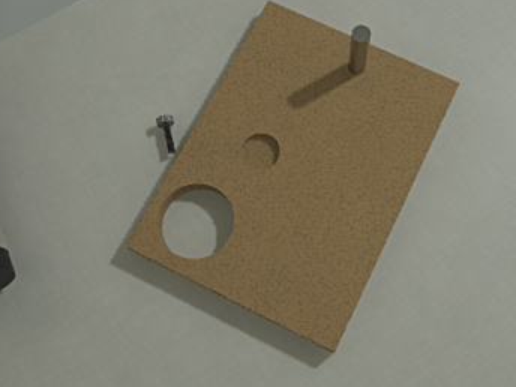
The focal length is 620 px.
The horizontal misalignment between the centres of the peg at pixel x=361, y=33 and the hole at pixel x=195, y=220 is 15 cm.
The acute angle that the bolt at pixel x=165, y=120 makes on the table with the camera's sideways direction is 76°.
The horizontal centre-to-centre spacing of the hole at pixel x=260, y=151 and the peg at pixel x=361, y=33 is 9 cm.
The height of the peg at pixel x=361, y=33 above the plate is 5 cm.
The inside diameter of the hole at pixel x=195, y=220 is 5 cm.
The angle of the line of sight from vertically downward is 16°.
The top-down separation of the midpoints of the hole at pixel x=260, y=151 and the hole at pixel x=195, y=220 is 6 cm.
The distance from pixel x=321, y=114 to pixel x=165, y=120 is 11 cm.
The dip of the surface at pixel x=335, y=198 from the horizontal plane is 0°.
